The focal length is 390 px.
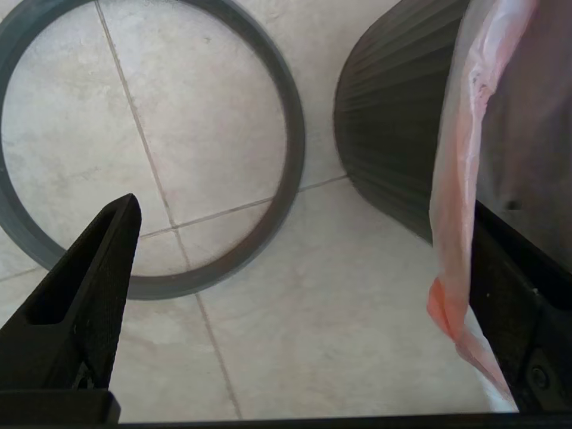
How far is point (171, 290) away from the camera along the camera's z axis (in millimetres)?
316

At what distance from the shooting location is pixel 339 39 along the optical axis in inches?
12.11

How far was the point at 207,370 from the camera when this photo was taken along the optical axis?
34.3 cm

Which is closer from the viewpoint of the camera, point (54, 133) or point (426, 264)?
point (54, 133)

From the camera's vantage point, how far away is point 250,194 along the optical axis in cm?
32.3

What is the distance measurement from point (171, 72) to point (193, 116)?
0.036 metres

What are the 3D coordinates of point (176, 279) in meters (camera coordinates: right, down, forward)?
(-0.093, 0.054, 0.321)

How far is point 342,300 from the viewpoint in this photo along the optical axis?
14.20 inches

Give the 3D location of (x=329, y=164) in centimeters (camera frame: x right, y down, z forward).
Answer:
(3.6, -4.2, 33.0)

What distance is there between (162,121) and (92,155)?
0.202 feet

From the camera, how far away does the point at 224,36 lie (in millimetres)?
291

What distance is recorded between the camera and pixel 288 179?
1.061ft

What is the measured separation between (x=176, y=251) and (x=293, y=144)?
132 mm

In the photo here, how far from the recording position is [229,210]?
1.050 ft

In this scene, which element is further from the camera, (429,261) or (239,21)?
(429,261)

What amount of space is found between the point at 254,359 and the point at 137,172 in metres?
0.196
